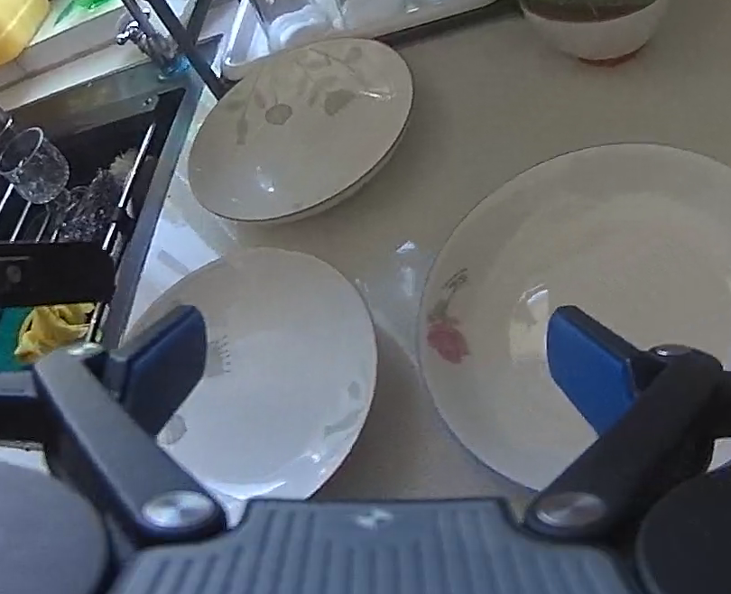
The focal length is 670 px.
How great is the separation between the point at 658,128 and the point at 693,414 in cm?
36.7

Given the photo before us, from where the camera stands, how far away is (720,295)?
0.314 meters

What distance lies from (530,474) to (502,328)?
92mm

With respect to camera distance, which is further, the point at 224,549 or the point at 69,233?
the point at 69,233

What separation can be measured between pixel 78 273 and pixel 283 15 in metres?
0.472

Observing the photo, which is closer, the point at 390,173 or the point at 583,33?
the point at 583,33

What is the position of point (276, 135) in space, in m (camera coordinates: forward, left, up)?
(0.524, 0.072, 0.129)

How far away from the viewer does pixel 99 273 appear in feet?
0.656

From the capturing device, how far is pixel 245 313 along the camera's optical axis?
0.427m

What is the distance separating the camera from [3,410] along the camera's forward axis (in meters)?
0.083

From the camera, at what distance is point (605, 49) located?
0.399 m

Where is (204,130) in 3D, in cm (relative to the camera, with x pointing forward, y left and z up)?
(51.7, 13.2, 13.2)

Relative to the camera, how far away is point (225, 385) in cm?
41.2

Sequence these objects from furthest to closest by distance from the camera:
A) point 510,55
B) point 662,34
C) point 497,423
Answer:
point 510,55 > point 662,34 > point 497,423

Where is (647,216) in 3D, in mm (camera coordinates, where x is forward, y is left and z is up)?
(349, -158, 41)

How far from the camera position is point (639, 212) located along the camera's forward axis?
1.154 ft

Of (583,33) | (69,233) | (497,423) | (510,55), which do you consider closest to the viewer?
(497,423)

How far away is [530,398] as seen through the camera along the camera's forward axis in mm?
331

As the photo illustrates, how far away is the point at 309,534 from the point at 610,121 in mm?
410

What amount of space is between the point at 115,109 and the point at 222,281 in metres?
0.350

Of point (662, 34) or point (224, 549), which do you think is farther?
point (662, 34)

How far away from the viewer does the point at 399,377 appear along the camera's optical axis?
0.374 metres

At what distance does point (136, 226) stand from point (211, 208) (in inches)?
4.41
